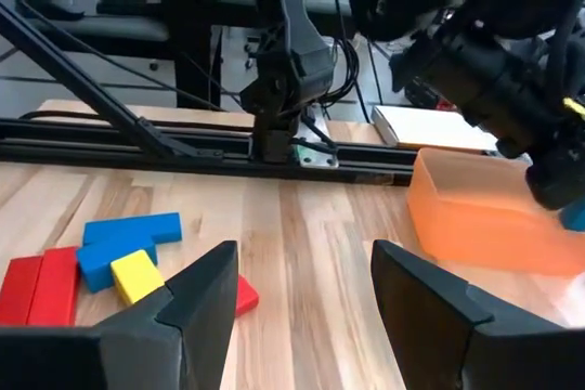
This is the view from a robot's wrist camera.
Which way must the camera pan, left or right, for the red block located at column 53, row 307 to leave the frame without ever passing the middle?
right
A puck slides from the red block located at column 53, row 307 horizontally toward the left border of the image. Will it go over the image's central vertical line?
no
